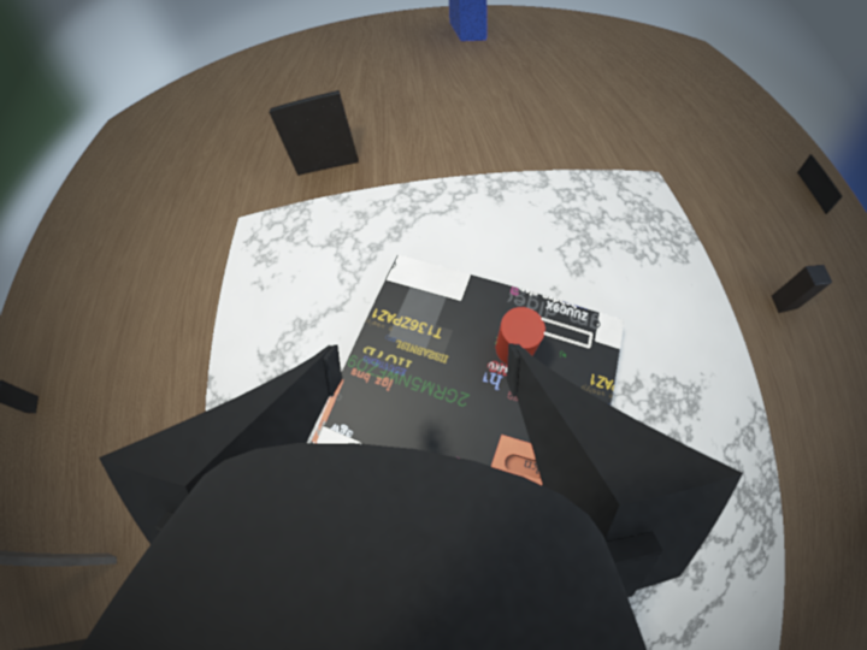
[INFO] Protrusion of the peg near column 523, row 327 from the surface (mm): 37
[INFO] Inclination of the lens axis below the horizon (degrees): 65
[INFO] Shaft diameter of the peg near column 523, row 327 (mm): 28
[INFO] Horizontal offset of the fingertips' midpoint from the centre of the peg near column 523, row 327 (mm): 71
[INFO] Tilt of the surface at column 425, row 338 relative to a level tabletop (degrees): 0
